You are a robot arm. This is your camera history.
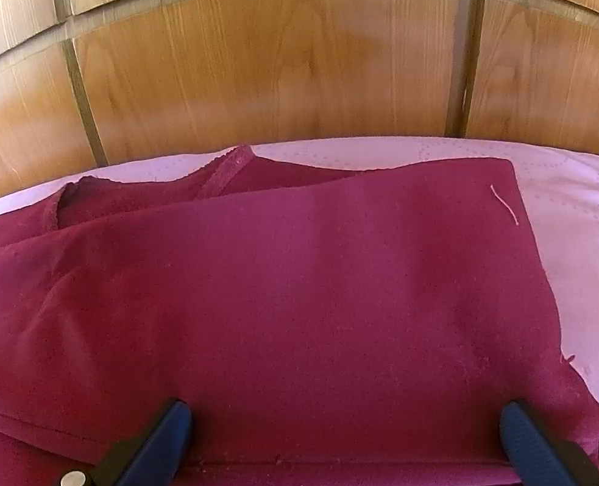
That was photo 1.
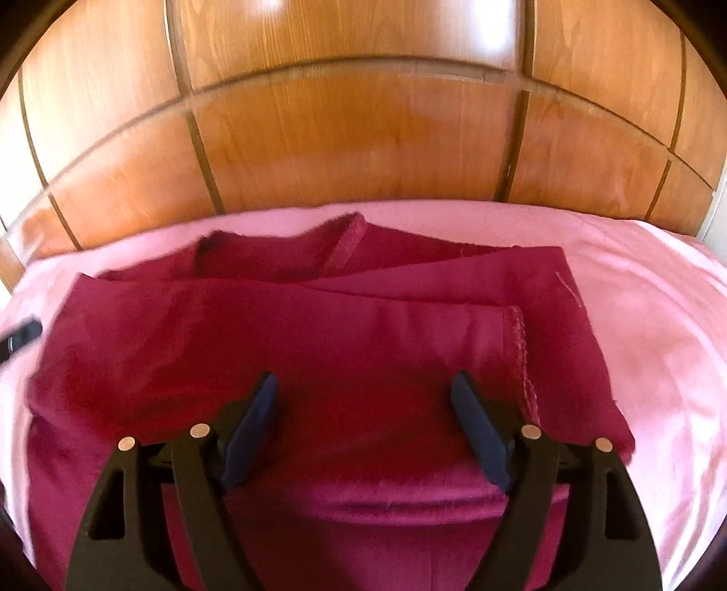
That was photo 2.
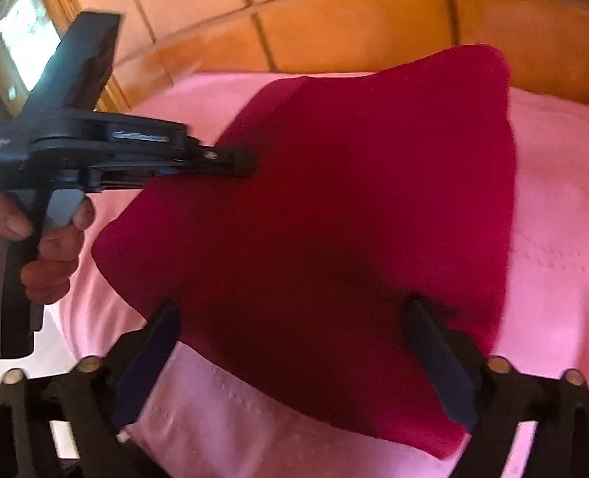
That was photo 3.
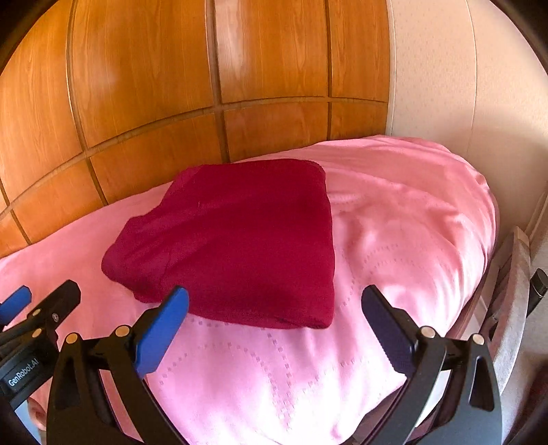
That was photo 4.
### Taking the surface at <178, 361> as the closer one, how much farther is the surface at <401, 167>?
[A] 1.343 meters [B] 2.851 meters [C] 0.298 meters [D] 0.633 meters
C

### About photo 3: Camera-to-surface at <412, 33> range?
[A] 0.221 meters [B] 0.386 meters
B

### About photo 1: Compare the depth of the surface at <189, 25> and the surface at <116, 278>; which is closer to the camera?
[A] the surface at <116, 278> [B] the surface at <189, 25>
A

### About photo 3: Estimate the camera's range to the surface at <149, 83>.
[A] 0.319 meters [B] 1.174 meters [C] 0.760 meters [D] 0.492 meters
C

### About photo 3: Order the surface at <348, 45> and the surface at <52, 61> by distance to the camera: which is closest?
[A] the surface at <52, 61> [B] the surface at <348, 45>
A

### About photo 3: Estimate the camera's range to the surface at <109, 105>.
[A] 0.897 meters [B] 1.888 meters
A

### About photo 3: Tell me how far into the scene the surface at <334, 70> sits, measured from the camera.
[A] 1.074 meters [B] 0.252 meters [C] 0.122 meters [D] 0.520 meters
D

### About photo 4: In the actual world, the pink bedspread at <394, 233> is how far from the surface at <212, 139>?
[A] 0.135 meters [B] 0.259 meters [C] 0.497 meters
C

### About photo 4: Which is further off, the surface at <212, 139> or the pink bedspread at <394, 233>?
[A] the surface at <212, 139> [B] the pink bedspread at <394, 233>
A

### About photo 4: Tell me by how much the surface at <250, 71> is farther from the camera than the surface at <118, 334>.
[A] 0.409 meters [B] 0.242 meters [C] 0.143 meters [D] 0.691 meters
A

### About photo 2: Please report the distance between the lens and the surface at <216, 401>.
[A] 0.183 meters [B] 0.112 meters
B

